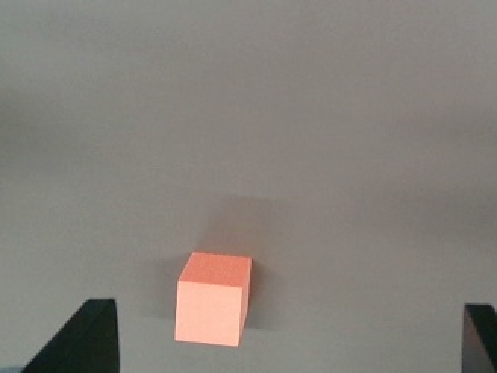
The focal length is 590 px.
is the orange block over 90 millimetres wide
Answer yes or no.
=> no
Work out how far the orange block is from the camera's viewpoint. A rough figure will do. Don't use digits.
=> five hundred fifty-one millimetres
